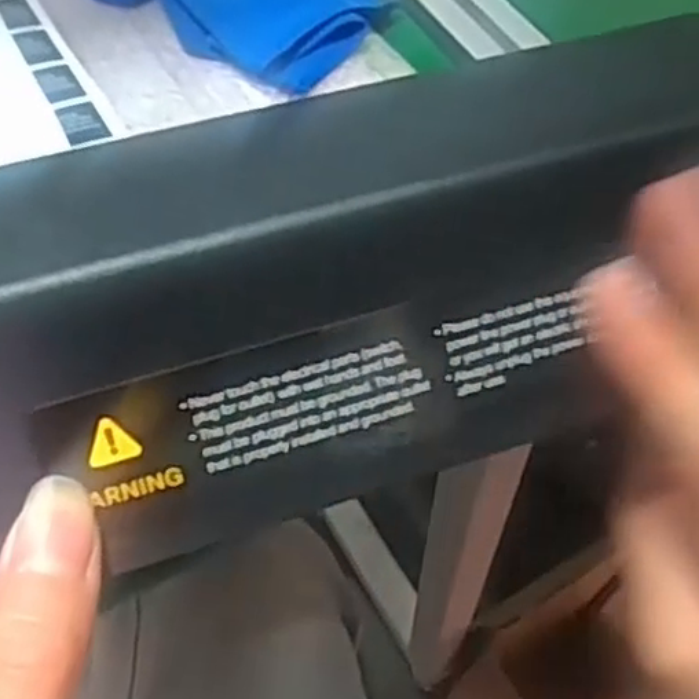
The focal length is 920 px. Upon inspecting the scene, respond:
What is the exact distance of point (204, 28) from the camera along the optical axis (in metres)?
0.43

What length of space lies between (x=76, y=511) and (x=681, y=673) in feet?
0.45

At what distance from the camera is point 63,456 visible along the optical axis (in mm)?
155

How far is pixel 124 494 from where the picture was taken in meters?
0.16

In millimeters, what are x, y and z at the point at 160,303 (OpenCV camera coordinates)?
(-32, -8, 158)

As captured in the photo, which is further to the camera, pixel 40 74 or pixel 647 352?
pixel 40 74

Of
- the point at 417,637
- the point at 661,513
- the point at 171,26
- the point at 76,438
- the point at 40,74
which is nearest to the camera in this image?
the point at 76,438

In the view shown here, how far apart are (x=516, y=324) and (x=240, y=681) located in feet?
0.97

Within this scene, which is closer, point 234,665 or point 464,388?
point 464,388

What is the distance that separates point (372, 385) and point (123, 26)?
342mm

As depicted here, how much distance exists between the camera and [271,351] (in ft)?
0.53

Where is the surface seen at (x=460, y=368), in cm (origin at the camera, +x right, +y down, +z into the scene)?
(2.1, 0.3, 17.0)

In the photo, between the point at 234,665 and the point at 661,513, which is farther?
the point at 234,665

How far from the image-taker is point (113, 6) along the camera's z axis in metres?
0.45

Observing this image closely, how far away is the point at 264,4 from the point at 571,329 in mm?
319

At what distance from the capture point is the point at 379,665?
40.32 inches

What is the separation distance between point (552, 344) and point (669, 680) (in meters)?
0.09

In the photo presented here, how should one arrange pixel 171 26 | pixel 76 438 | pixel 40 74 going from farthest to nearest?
pixel 171 26 > pixel 40 74 > pixel 76 438

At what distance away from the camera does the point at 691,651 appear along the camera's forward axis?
0.656ft

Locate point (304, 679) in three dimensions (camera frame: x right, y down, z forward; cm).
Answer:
(-2.0, 15.0, 42.0)

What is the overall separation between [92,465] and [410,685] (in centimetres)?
93.9

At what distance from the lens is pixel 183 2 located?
0.43 metres

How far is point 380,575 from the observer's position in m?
0.99
